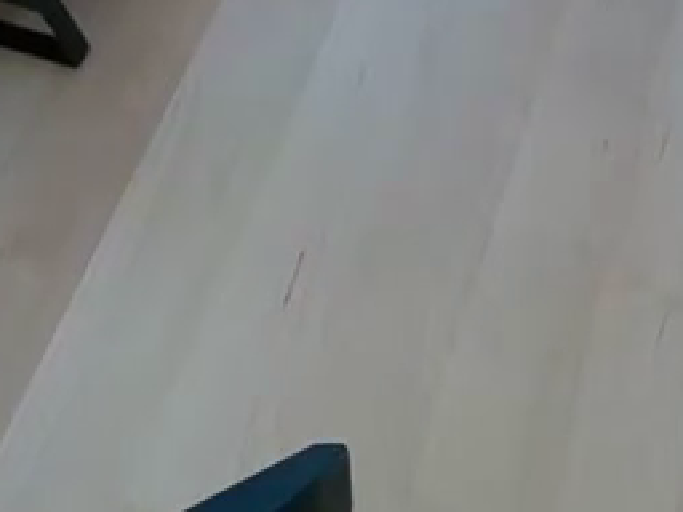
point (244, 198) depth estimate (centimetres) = 35.8
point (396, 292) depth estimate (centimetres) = 33.4
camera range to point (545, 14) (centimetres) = 37.9
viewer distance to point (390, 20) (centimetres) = 38.6
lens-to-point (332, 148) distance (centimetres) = 36.3
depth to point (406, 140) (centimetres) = 36.1
